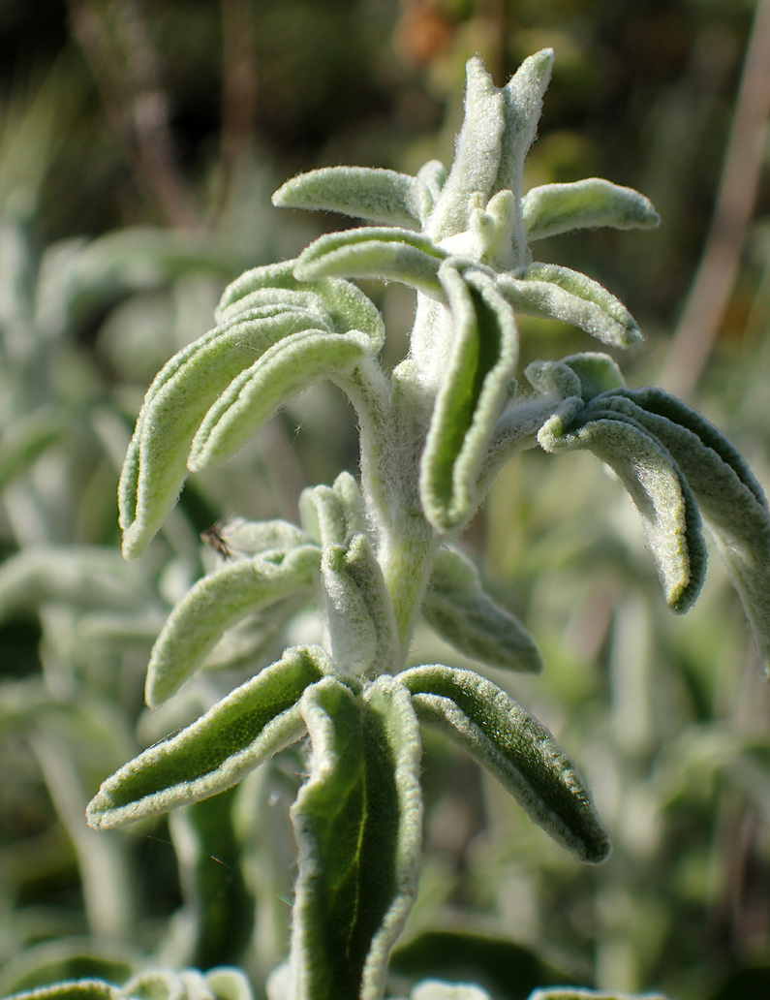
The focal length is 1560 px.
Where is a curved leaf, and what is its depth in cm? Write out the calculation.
Pixel: (466, 398)
Edge pixels: (444, 530), (488, 276)
Size in the image = sqrt((488 - 444)^2 + (530 - 276)^2) = 258 px
True size: about 1.8 cm
Depth = focal length * true size / size in the image = 1560 * 1.8 / 258 = 10.9 cm
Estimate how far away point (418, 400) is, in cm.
12.7
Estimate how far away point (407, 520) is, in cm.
12.7
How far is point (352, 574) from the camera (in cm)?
12.3
